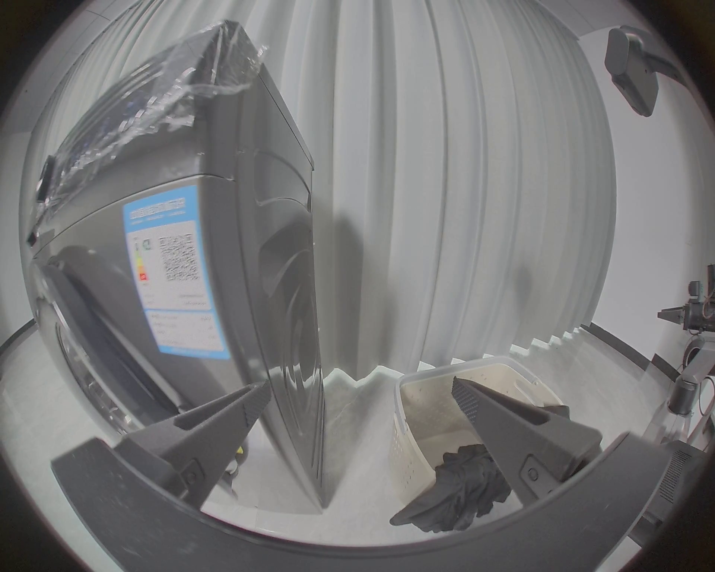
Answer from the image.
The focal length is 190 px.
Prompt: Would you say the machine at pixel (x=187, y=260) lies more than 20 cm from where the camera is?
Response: no

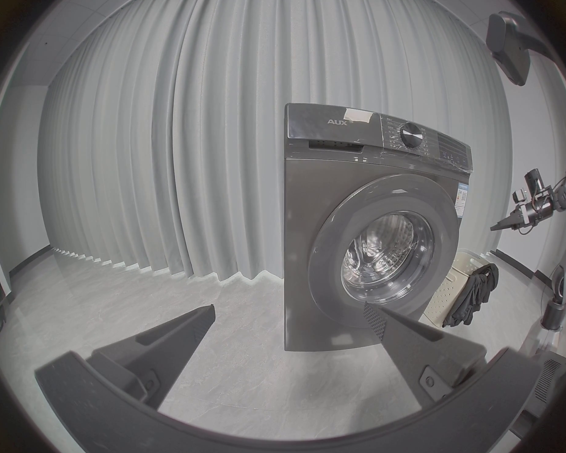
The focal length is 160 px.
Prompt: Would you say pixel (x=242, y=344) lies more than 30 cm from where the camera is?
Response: yes

